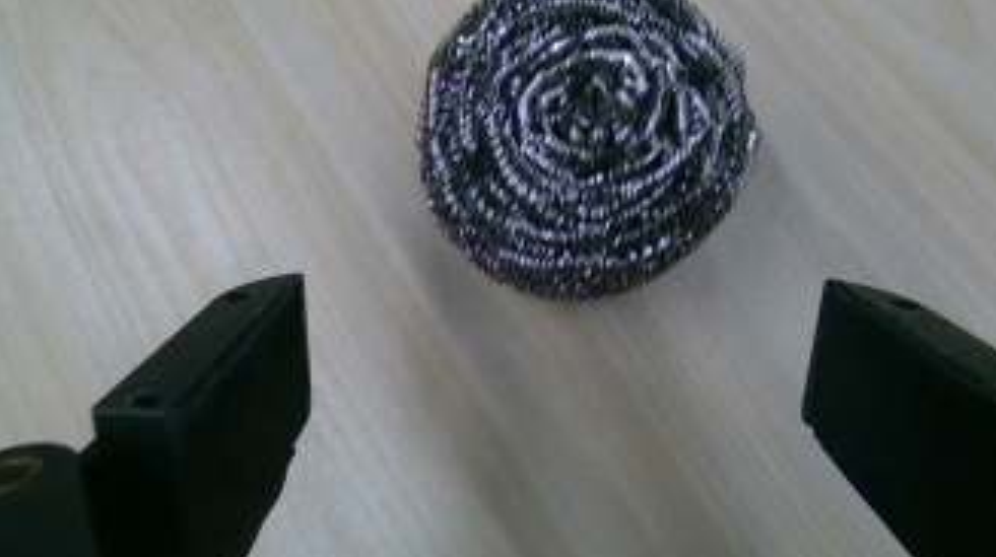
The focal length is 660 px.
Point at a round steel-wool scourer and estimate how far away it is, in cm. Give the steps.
Position in the image: (586, 126)
Opposite edges: (463, 248), (700, 12)
Span in pixels = √((700 - 463)² + (248 - 12)²) = 334 px
Actual span ≈ 5.6 cm
Depth = focal length · actual span / span in pixels = 660 · 5.6 / 334 = 11.1 cm
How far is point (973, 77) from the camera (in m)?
0.143
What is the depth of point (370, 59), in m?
0.152
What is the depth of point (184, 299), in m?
0.146
